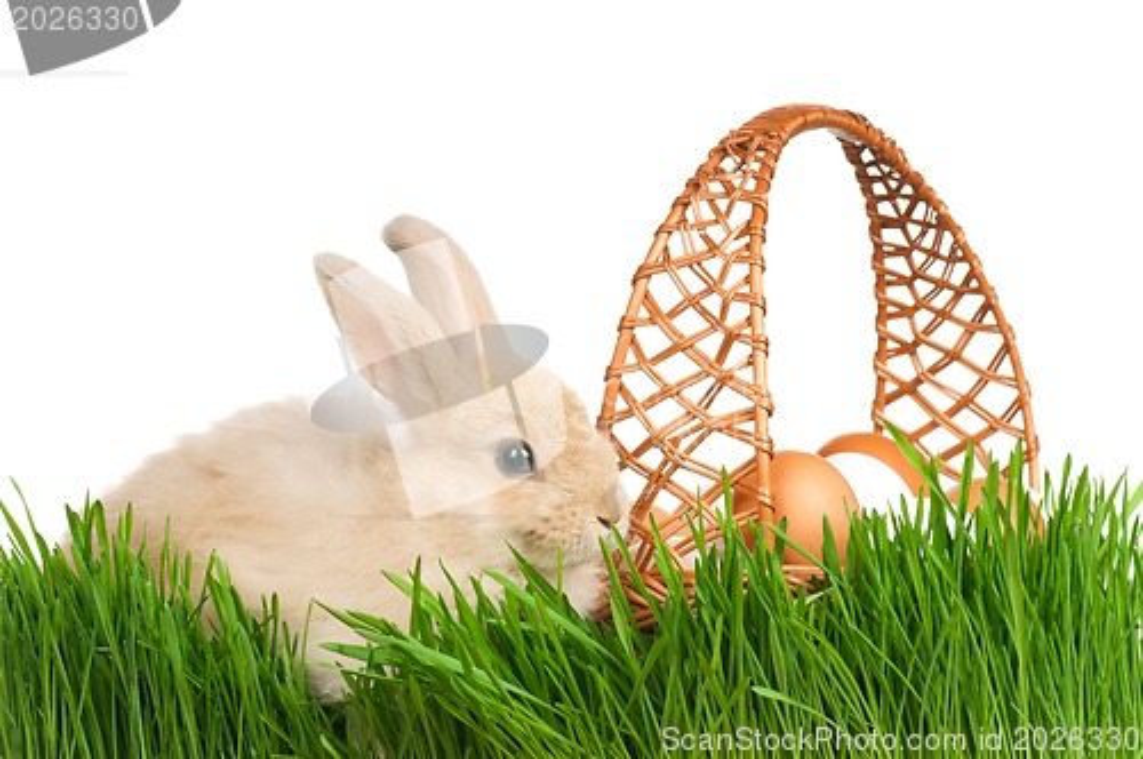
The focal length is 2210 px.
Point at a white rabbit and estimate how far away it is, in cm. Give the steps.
Pixel: (394, 460)
Endpoints: (142, 529), (581, 410)
Apparent size = √((581 - 142)² + (529 - 410)²) = 455 px
Real size ≈ 16.8 cm
Distance from the camera = focal length × real size / apparent size = 2210 × 16.8 / 455 = 81.6 cm
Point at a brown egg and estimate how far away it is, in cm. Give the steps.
Pixel: (810, 501)
Endpoints: (794, 451), (842, 558)
Apparent size = √((842 - 794)² + (558 - 451)²) = 117 px
Real size ≈ 4.8 cm
Distance from the camera = focal length × real size / apparent size = 2210 × 4.8 / 117 = 90.7 cm
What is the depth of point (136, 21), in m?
0.887
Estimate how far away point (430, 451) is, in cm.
81.7
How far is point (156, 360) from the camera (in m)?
0.878
